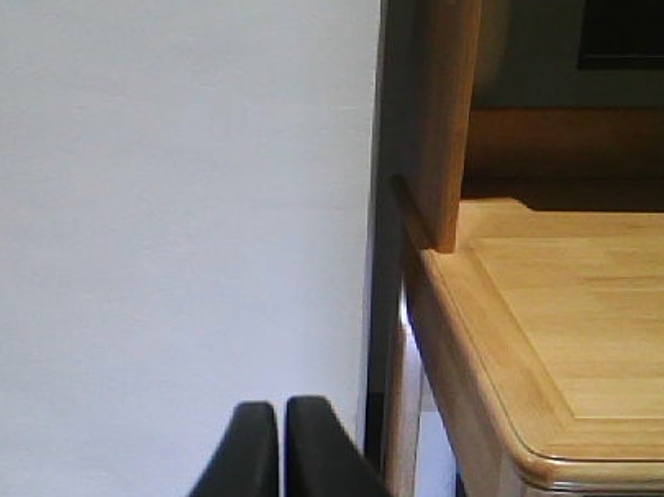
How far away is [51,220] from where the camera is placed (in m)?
0.73

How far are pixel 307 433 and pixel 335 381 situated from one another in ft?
2.36

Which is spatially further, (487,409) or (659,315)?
(659,315)

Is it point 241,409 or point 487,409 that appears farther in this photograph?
point 487,409

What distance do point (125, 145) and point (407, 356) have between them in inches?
14.05

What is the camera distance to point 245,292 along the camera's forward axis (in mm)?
773

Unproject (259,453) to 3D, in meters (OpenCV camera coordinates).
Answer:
(-0.009, 0.025, 0.098)

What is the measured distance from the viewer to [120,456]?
2.752 feet

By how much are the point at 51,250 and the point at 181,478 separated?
28.5 centimetres

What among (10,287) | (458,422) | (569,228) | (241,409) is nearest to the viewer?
(241,409)

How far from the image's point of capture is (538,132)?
95.1 centimetres

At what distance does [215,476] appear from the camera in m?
0.09

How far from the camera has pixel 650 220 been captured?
848 millimetres

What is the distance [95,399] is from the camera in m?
0.81

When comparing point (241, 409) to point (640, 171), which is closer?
point (241, 409)

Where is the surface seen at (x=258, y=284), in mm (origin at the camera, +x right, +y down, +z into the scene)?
(-70, 35, 770)

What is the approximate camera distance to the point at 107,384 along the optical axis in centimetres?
80.3

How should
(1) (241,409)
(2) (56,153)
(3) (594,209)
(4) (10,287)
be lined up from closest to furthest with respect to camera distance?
(1) (241,409)
(2) (56,153)
(4) (10,287)
(3) (594,209)

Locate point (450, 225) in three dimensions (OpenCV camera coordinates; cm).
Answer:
(10.8, -2.1, 75.7)

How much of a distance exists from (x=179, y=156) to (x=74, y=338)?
217mm

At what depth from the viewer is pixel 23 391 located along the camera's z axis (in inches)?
31.54

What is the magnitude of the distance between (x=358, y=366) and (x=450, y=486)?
20.0cm

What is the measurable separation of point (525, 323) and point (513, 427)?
135 millimetres
